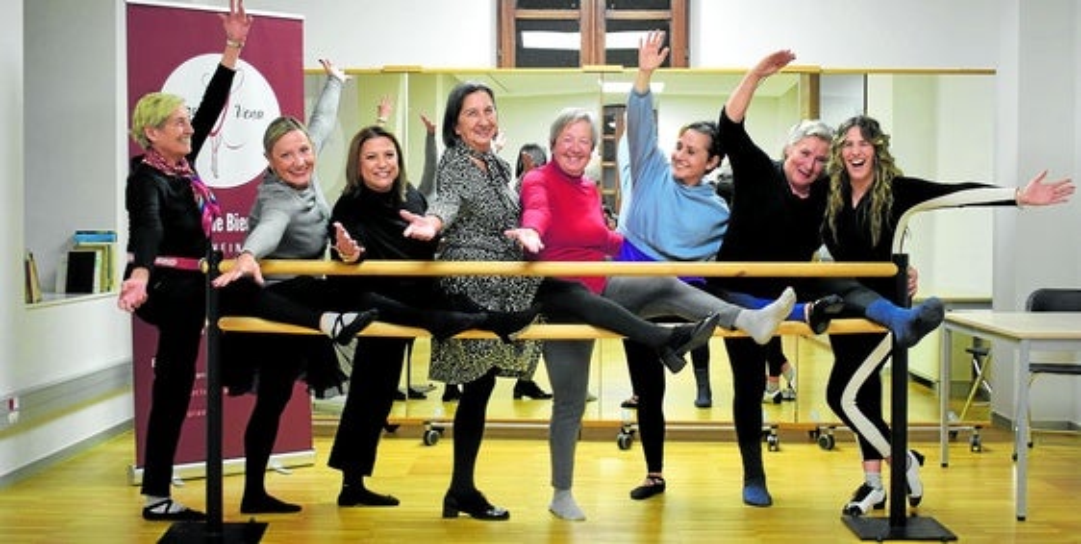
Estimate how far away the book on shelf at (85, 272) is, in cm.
601.6
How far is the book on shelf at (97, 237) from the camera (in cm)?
607.8
